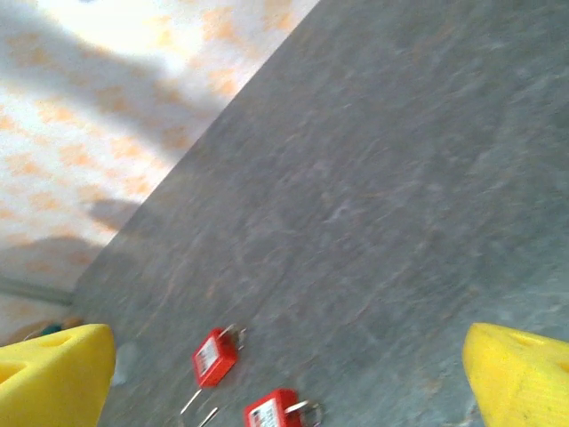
**Tell me how far into the scene the spot at (271, 131) sits, measured from the camera.
A. 10 inches
B. 6 inches
C. 19 inches**
C. 19 inches

**In this picture, how far from the camera is the spot at (260, 182)?
A. 38 inches
B. 18 inches**
B. 18 inches

**Determine whether the spot at (217, 231) or the spot at (8, 274) is closer to the camera.
A. the spot at (217, 231)
B. the spot at (8, 274)**
A. the spot at (217, 231)

**what is distance of the spot at (33, 238) to the camera
A. 87 inches
B. 51 inches
C. 30 inches**
C. 30 inches

**how far is it the spot at (33, 238) to the spot at (415, 153)
A. 60 inches
B. 110 inches
C. 33 inches
D. 18 inches**
C. 33 inches

**Camera-to-spot at (415, 153) range?
A. 17 inches
B. 8 inches
C. 12 inches**
C. 12 inches

